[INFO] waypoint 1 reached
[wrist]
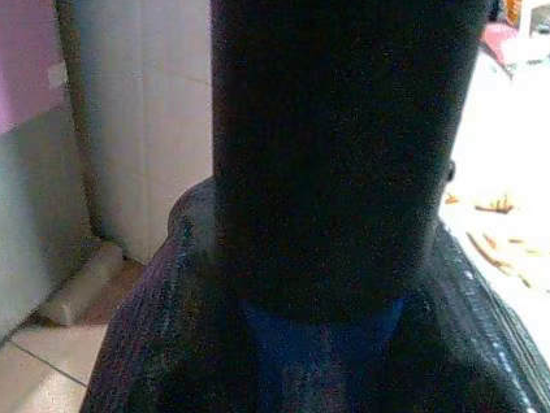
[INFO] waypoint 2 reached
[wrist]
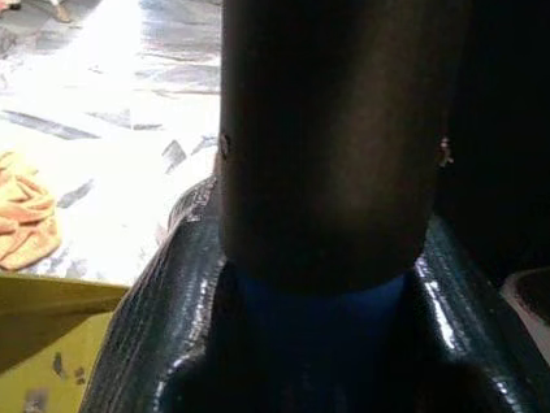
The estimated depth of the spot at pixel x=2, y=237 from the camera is 116.4 centimetres.
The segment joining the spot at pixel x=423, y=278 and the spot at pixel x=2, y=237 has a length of 126.9 centimetres.
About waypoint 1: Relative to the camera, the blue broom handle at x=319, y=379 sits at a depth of 6.7 centimetres.
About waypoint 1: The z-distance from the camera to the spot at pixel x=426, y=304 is 6.4 centimetres.
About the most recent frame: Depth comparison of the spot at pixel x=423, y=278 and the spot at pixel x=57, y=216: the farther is the spot at pixel x=57, y=216.
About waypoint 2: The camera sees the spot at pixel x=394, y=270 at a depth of 6.2 centimetres.
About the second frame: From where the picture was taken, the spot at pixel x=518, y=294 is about 79.9 centimetres away.
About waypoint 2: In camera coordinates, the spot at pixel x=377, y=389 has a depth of 7.1 centimetres.
